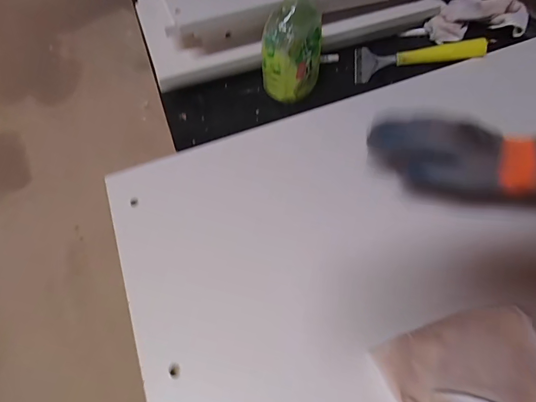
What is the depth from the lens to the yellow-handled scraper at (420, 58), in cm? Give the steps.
Edge pixels: (354, 70), (487, 39)
Actual span across the view: about 23.9 cm
Apparent span = sqrt((487 - 354)^2 + (70 - 39)^2) = 137 px
Focal length: about 370 px
Distance from the camera = focal length * actual span / apparent span = 370 * 23.9 / 137 = 64.5 cm
